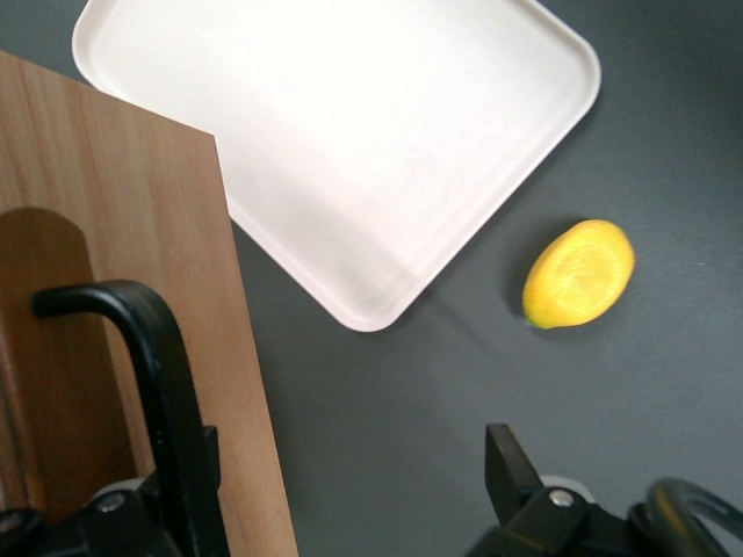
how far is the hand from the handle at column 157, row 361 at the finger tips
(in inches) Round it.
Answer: 3 in
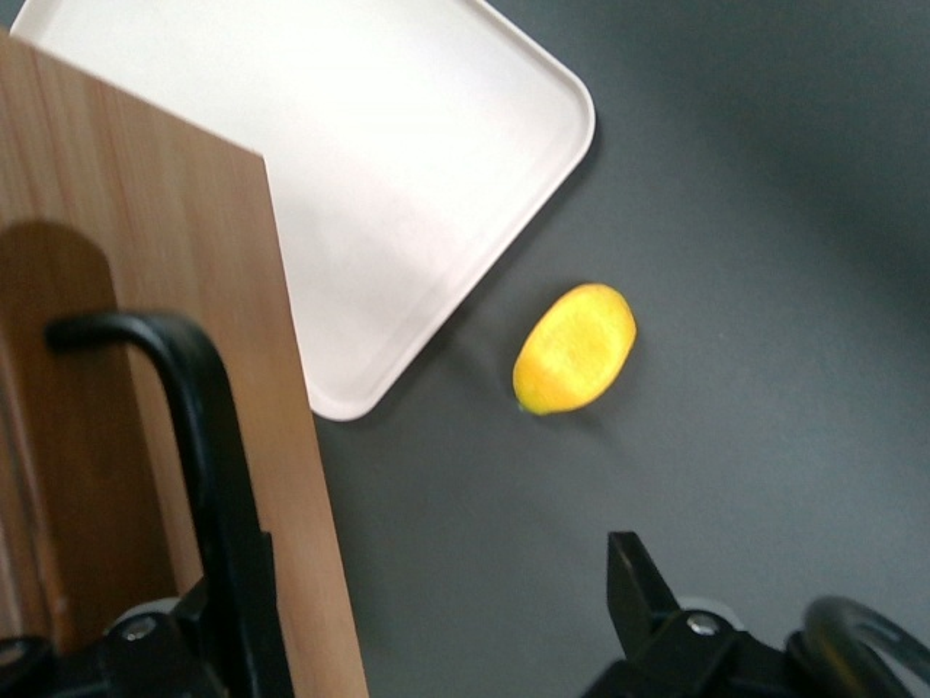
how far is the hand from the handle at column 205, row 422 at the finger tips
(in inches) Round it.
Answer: 3 in
